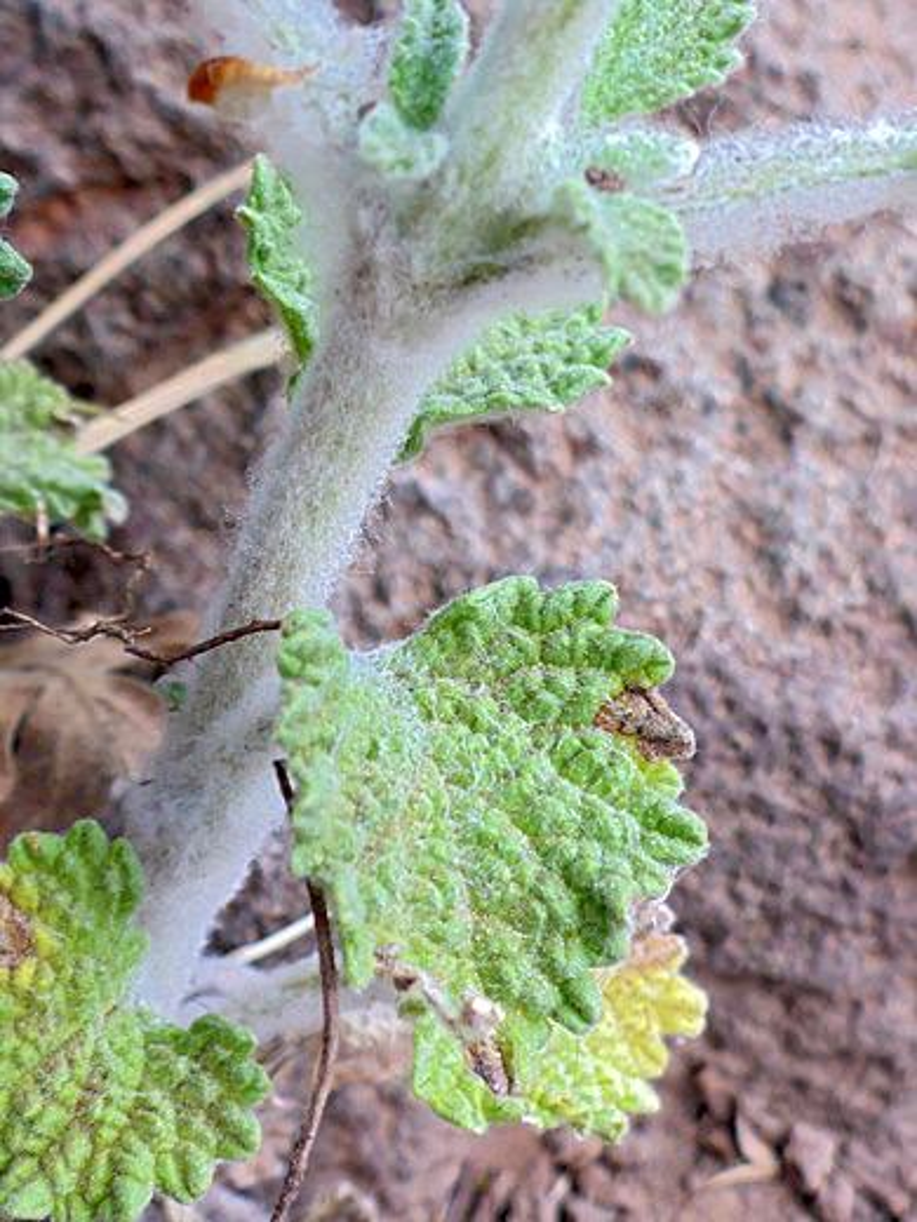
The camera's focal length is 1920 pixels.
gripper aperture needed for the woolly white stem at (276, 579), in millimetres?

5 mm

